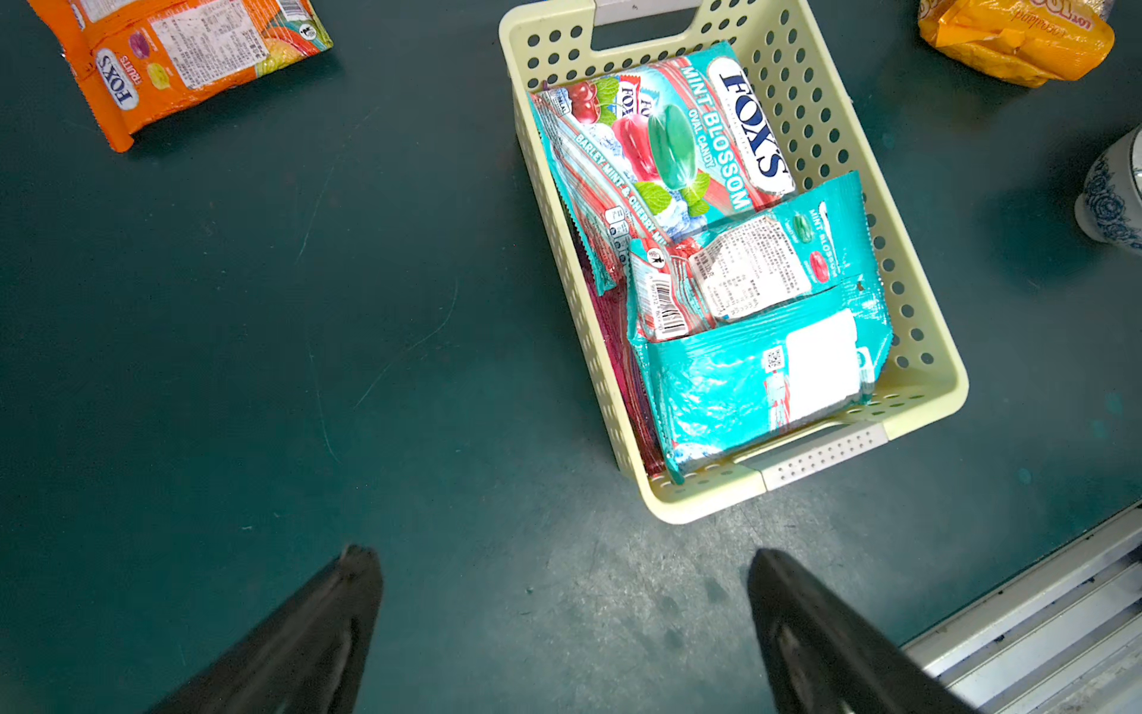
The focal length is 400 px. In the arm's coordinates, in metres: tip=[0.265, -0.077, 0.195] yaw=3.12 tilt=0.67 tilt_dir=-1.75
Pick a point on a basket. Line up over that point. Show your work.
Basket: pixel (928, 384)
Spot straight below the gripper: (532, 479)
Error right in the picture ≈ 0.243 m
Error up in the picture ≈ 0.056 m
Picture right, in the arm's axes = (cos(yaw), sin(yaw)) = (cos(3.12), sin(3.12)) = (-1.000, 0.022)
Picture up, in the arm's axes = (-sin(yaw), cos(yaw)) = (-0.022, -1.000)
Move = error right * picture right + error up * picture up = 0.243 * (-1.000, 0.022) + 0.056 * (-0.022, -1.000) = (-0.244, -0.051) m
Goal = tip + move = (0.265, -0.077) + (-0.244, -0.051) = (0.021, -0.128) m
Length of the move = sqrt((-0.244)^2 + (-0.051)^2) = 0.249 m
Already lined up (within 0.02 m)? 0.249 >= 0.02, so no
